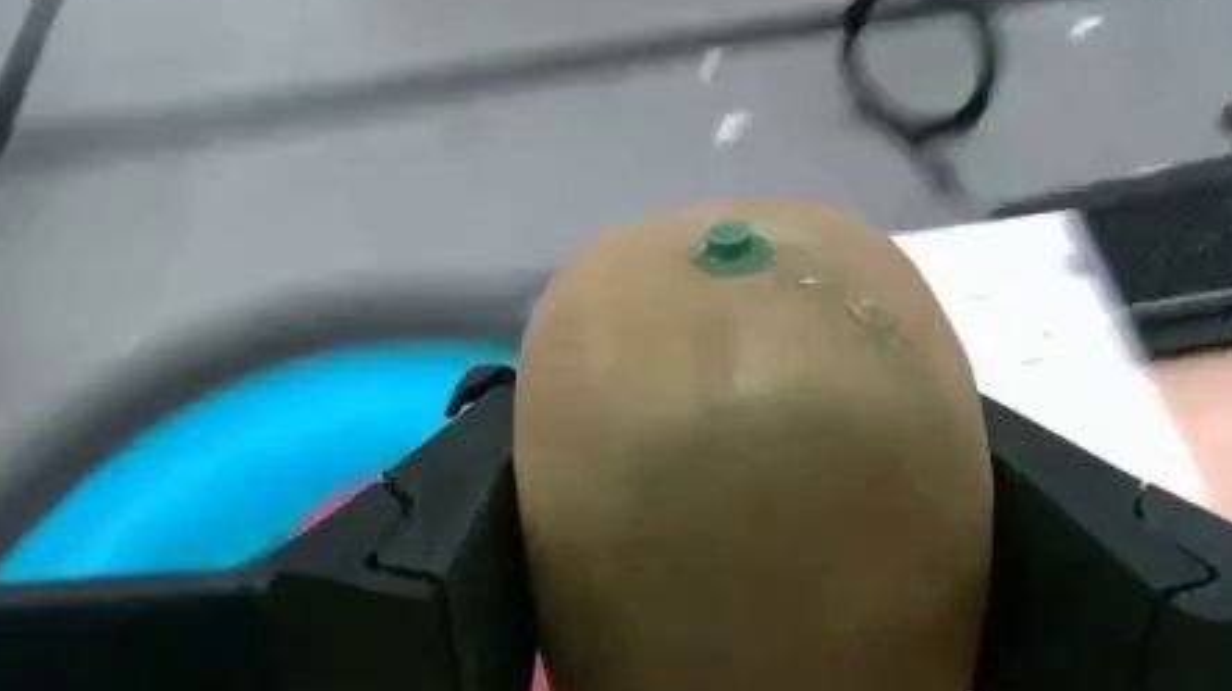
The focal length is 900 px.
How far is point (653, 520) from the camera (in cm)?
7.2
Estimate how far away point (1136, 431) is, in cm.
25.7
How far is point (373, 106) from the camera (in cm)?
174.5
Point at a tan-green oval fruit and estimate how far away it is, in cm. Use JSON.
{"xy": [750, 456], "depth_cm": 7.2}
